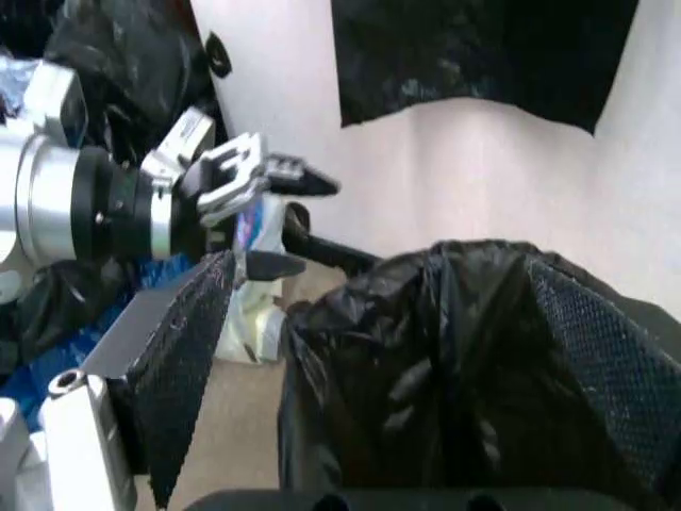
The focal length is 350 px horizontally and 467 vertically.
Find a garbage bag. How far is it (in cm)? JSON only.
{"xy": [540, 55], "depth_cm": 36.6}
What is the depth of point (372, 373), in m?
0.308
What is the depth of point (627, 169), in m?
0.390
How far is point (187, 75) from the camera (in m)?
0.662
